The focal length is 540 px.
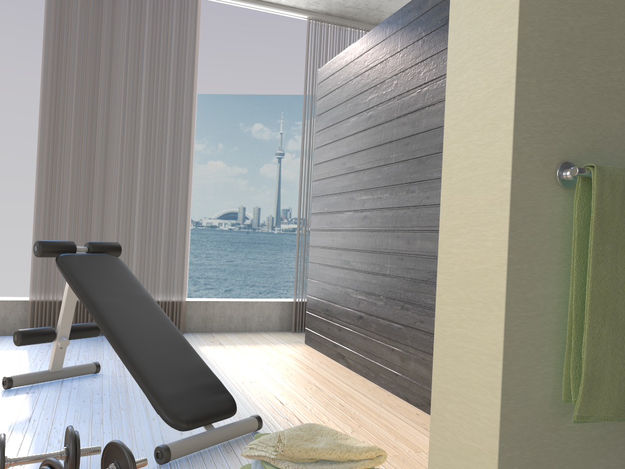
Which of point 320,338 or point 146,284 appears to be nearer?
point 320,338

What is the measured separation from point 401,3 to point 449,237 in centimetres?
389

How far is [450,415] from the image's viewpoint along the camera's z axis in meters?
1.02

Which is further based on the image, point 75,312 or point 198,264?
point 198,264

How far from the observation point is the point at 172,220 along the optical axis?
430 cm

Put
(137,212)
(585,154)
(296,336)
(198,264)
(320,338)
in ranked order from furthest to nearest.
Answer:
(198,264) → (296,336) → (137,212) → (320,338) → (585,154)

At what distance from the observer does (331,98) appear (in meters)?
3.95

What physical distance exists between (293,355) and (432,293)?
4.82 ft

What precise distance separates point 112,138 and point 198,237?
3131 cm

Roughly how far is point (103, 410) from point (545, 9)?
2.34 meters

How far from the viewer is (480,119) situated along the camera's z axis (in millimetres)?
976

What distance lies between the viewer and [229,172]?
34649mm

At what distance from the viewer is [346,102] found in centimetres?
368

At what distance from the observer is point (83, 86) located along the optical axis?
405cm

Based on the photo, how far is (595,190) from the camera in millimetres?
880

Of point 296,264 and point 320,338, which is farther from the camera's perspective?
point 296,264

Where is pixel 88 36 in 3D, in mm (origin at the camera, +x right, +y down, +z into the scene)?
(-1679, -1478, 4052)

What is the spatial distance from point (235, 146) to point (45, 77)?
1225 inches

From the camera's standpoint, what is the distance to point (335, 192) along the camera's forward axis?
379cm

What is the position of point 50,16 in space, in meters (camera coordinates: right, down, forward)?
(-1.92, -1.59, 3.96)

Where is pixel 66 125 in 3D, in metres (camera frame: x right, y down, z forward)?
(-1.82, -0.81, 4.00)

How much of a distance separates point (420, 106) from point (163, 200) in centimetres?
232

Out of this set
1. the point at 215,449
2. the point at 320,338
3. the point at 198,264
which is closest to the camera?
the point at 215,449
